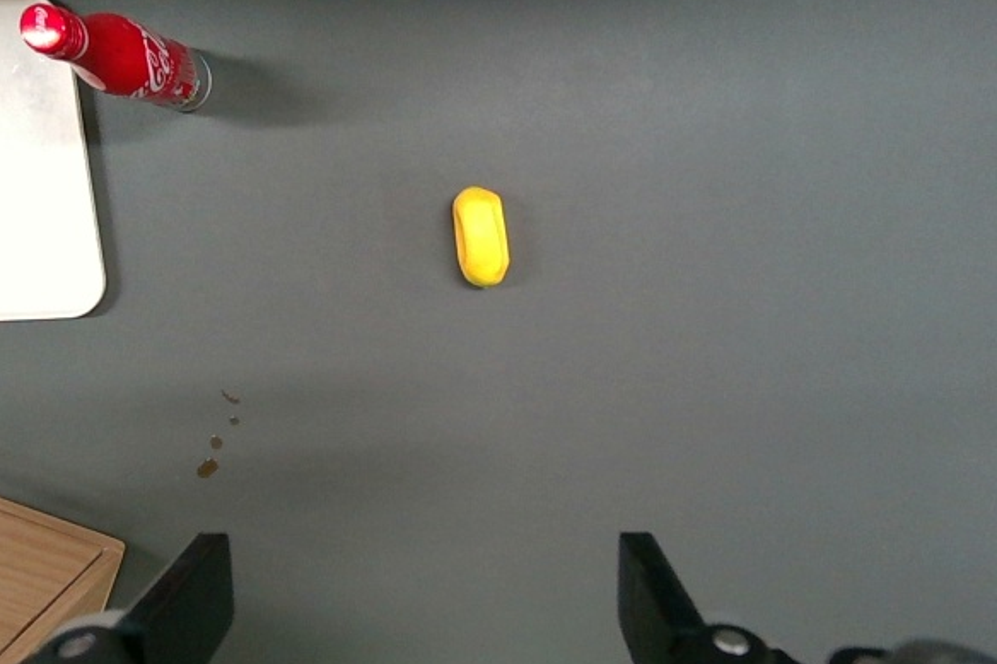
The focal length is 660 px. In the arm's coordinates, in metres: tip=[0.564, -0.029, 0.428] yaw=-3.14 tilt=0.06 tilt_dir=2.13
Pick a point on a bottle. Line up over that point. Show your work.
Bottle: pixel (115, 53)
Spot straight below the gripper: (433, 291)
Gap right in the image ≈ -0.194 m
Gap up in the image ≈ 0.174 m
Image right, in the arm's axes = (cos(yaw), sin(yaw)) = (cos(-3.14), sin(-3.14)) = (-1.000, -0.002)
Image up, in the arm's axes = (-sin(yaw), cos(yaw)) = (0.002, -1.000)
Move = gap right × image right + gap up × image up = -0.194 × (-1.000, -0.002) + 0.174 × (0.002, -1.000) = (0.194, -0.174) m
New position = tip + move = (0.564, -0.029) + (0.194, -0.174) = (0.758, -0.203) m
Length of the move = √(0.194² + (-0.174)²) = 0.261 m
Already lined up (within 0.02 m)? 0.261 ≥ 0.02, so no
